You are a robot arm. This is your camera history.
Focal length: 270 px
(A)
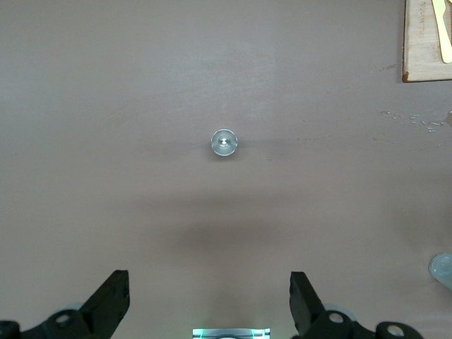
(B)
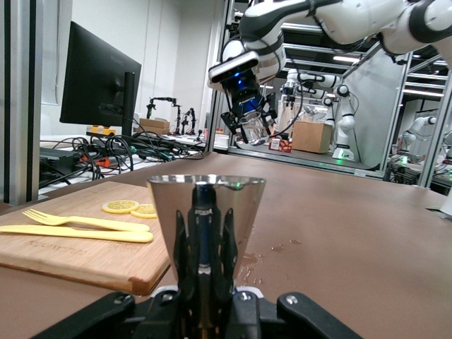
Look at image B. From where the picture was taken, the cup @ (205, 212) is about 10.6 centimetres away.
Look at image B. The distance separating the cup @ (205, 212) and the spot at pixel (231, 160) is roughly 132.6 centimetres.
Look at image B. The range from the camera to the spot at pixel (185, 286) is 11.1 centimetres.
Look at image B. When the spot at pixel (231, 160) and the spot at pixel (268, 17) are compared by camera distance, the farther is the spot at pixel (231, 160).
